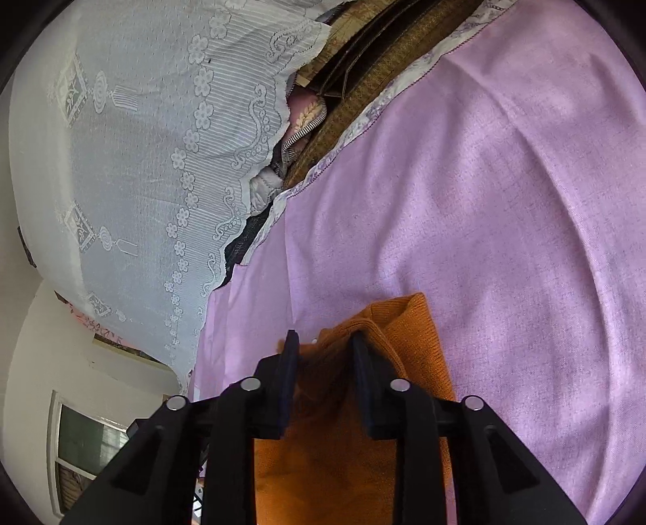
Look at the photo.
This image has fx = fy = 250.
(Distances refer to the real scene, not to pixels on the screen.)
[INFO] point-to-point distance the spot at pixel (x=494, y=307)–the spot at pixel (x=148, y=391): 210.9 centimetres
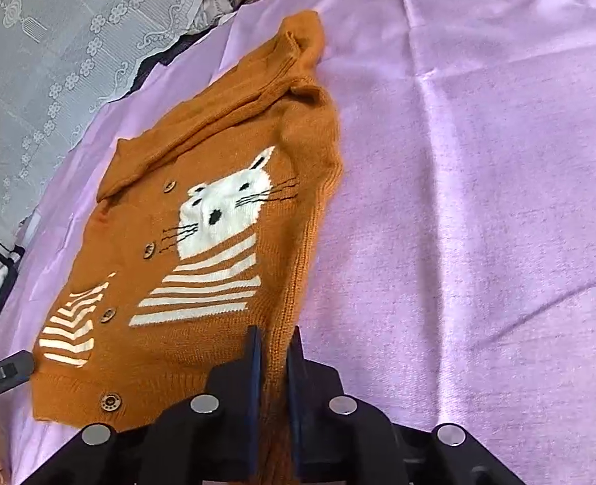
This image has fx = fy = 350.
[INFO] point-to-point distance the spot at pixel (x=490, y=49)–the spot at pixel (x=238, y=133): 19.1 centimetres
